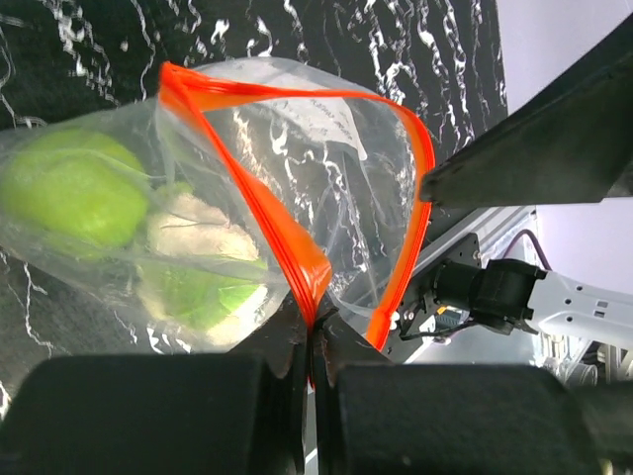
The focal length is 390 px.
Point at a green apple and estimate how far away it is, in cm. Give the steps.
Pixel: (71, 183)
Endpoints: (49, 231), (110, 137)
Apparent size = sqrt((110 - 49)**2 + (231 - 137)**2) = 112 px
Actual size ~ 8.1 cm
Depth = focal length * actual size / apparent size = 390 * 8.1 / 112 = 28.2 cm
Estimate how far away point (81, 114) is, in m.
0.28
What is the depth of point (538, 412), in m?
0.03
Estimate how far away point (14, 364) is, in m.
0.27
